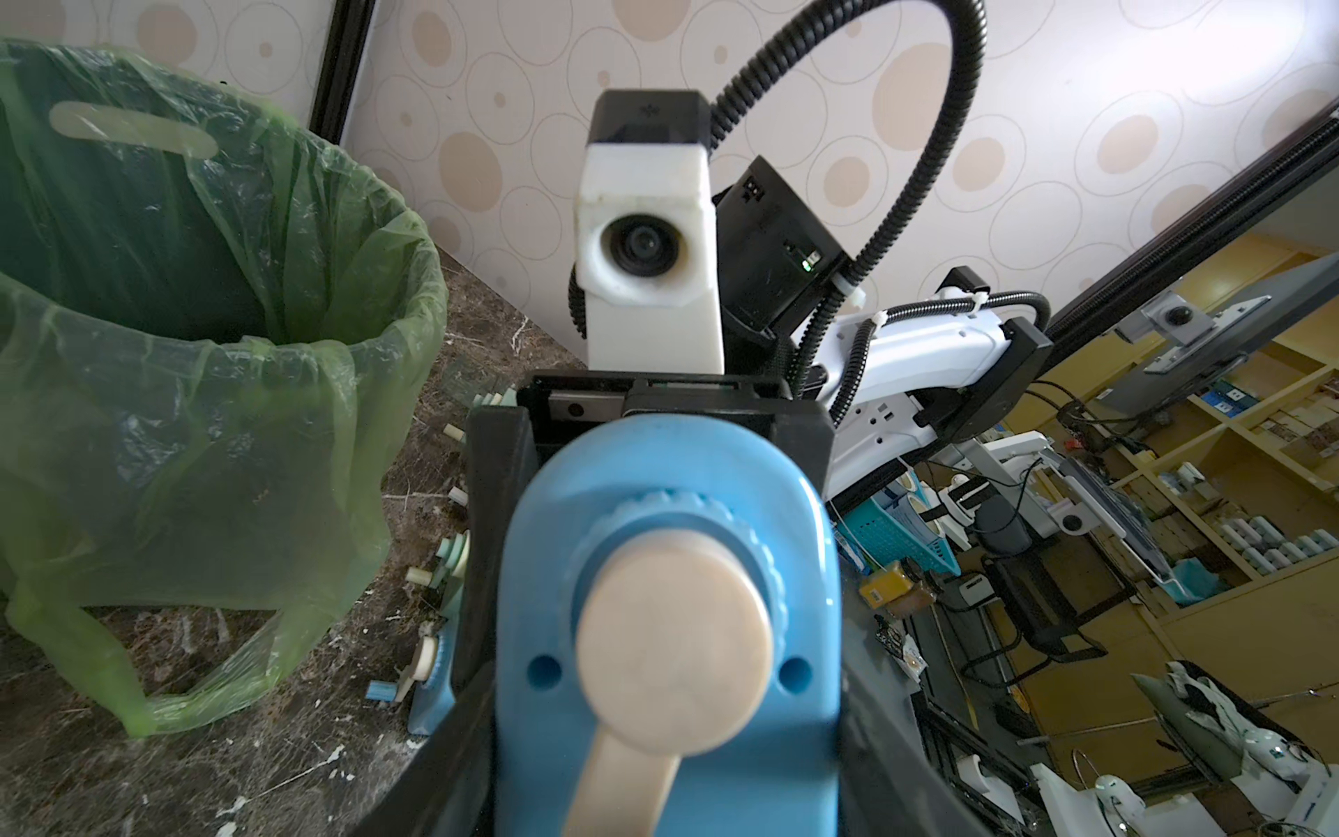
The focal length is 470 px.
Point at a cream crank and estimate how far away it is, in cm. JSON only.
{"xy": [675, 651], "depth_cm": 6.1}
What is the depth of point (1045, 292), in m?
0.65
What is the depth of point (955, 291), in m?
0.39
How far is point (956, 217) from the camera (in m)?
0.63
